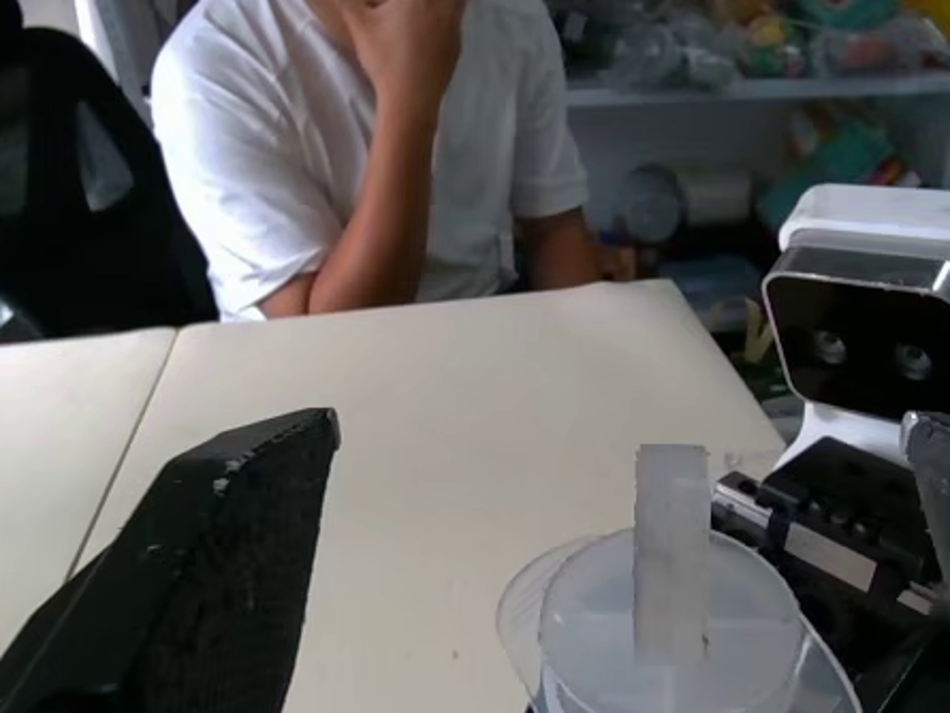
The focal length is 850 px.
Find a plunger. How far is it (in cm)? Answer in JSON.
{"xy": [671, 549], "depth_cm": 10.8}
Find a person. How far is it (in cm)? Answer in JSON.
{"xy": [370, 101], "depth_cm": 80.7}
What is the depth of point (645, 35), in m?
1.425
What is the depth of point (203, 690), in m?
0.066
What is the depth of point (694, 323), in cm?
62.4
